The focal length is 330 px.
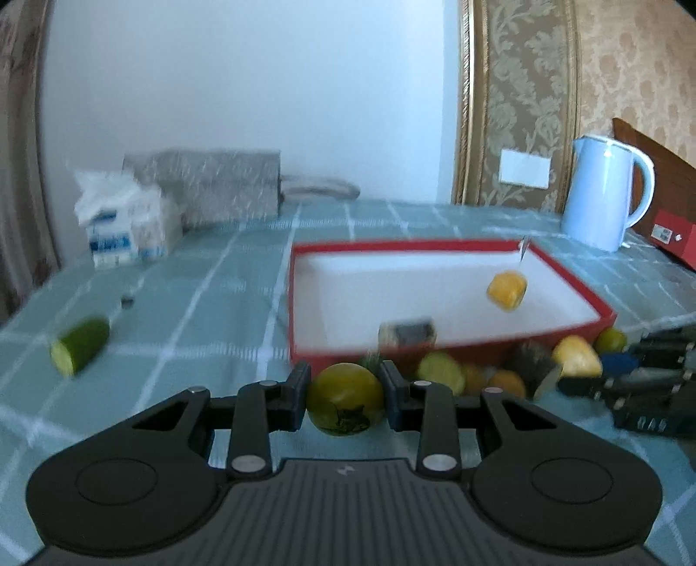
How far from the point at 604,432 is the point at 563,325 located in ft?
0.483

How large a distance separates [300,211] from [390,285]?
311 millimetres

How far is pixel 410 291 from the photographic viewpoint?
343mm

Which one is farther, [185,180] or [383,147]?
[383,147]

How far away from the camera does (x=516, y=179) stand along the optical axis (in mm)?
760

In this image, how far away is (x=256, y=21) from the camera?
594 millimetres

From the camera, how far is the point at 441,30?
0.638 meters

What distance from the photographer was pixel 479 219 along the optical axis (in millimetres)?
617

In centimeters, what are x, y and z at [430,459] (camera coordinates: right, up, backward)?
(1.9, -3.7, -6.3)

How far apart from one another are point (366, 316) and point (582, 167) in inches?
23.19

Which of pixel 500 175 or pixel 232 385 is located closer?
pixel 232 385

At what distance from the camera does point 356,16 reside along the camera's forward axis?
61.2 cm

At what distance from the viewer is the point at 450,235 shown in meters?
0.516

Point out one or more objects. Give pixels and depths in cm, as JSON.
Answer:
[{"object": "yellow-green tomato", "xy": [346, 399], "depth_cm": 12.4}, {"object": "red tray", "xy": [566, 279], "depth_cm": 32.9}]

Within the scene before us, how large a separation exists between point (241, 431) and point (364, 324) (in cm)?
22.3

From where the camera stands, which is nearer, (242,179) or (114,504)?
(114,504)

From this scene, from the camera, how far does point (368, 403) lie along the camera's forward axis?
125 mm

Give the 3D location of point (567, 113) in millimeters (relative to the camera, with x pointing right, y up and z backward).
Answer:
(638, 506, -669)
